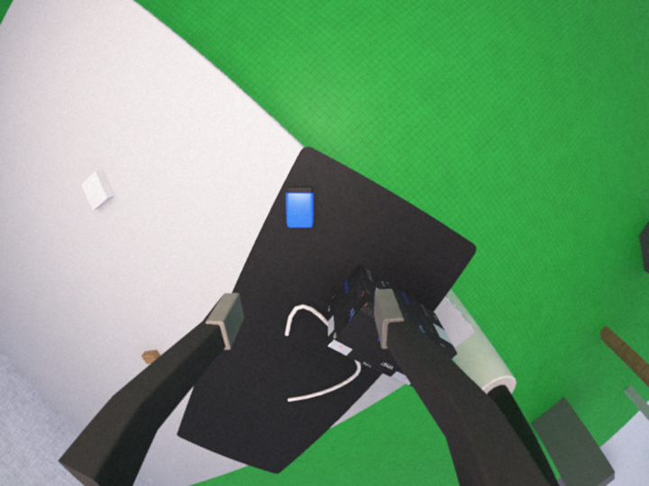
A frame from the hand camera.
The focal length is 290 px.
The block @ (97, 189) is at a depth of 323 millimetres.
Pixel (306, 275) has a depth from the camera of 379 millimetres.
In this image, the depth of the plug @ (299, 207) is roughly 340 millimetres.
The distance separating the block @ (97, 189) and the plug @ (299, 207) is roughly 293 millimetres.
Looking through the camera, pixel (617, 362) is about 1302 millimetres away.
